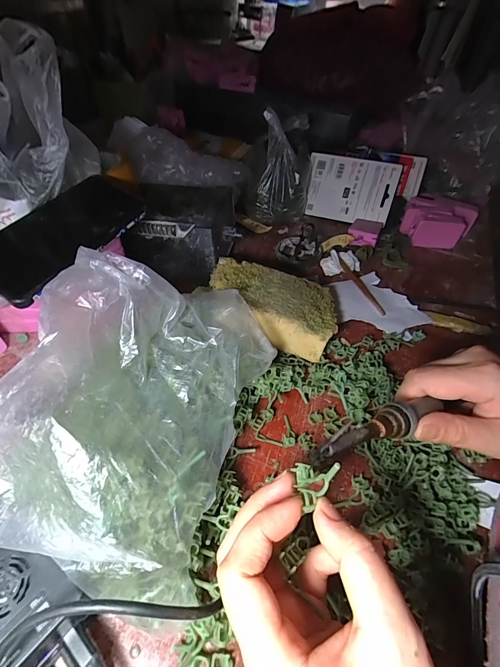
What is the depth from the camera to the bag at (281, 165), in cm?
53.2
